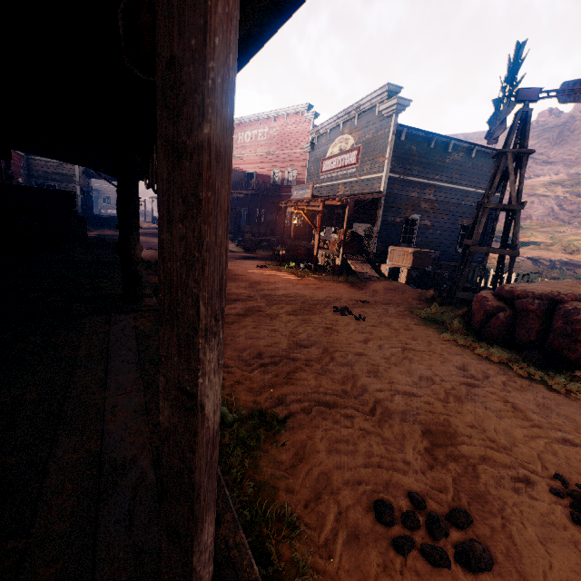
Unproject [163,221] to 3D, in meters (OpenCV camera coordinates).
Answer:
(-0.35, -0.19, 0.81)

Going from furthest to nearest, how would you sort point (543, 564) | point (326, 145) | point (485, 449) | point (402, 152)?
point (326, 145), point (402, 152), point (485, 449), point (543, 564)

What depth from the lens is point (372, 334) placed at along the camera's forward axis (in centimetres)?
709

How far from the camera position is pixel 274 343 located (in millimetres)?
6055

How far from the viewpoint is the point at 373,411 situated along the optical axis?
4.13m

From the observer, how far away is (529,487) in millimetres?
3078

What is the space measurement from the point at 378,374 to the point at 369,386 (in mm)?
502

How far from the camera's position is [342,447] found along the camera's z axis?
341 cm

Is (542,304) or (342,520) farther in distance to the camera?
(542,304)

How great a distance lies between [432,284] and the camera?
533 inches

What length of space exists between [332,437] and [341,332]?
11.9 ft

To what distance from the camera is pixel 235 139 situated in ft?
110

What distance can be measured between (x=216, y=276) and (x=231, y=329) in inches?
230

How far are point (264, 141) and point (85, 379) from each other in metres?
32.7

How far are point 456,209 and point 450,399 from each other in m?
14.3

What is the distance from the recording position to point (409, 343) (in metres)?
6.75

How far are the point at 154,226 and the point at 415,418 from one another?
3898cm

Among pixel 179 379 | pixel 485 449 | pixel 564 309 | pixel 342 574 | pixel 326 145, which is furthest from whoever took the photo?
pixel 326 145

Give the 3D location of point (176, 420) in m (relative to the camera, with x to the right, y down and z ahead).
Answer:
(-0.37, 0.43, 0.95)

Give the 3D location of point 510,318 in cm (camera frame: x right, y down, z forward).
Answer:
(513, 65, 677)

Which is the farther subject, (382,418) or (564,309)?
(564,309)

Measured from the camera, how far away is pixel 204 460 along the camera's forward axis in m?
1.00

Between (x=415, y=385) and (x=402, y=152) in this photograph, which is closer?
(x=415, y=385)
